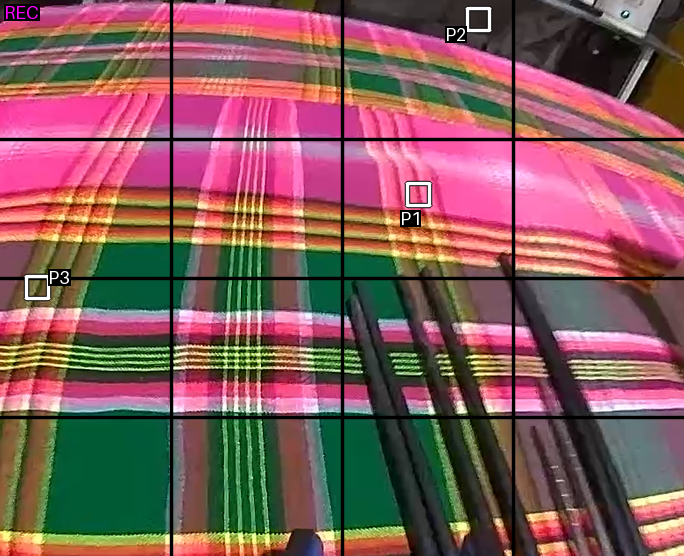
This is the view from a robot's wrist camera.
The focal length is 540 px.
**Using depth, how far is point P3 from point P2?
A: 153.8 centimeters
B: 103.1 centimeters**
A: 153.8 centimeters

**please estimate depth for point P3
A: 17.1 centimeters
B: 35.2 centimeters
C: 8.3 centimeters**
A: 17.1 centimeters

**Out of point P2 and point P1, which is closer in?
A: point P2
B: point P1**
B: point P1

